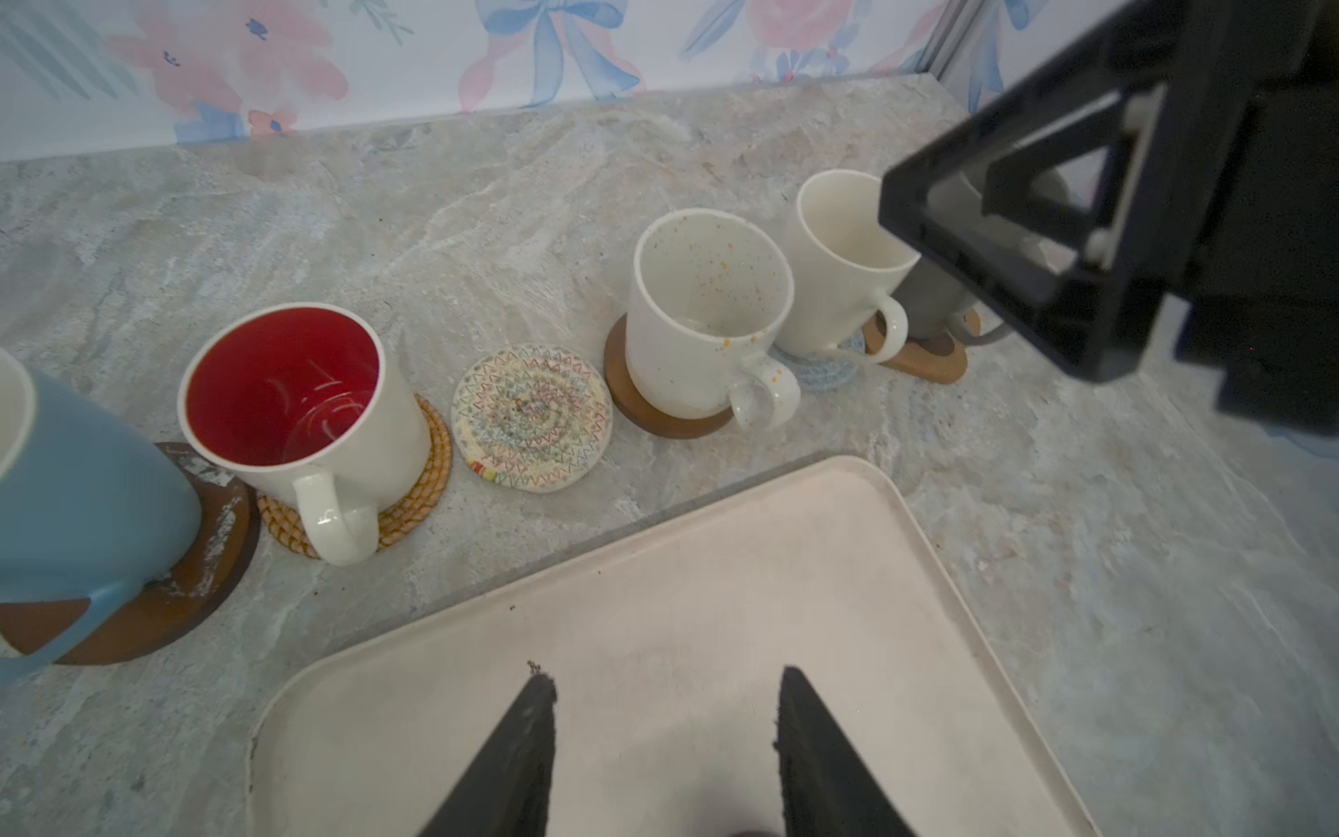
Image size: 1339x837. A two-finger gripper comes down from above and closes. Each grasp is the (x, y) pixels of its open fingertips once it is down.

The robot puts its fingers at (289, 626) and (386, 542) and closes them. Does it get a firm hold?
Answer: No

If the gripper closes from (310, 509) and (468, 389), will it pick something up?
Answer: No

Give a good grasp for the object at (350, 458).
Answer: [[261, 512], [420, 382]]

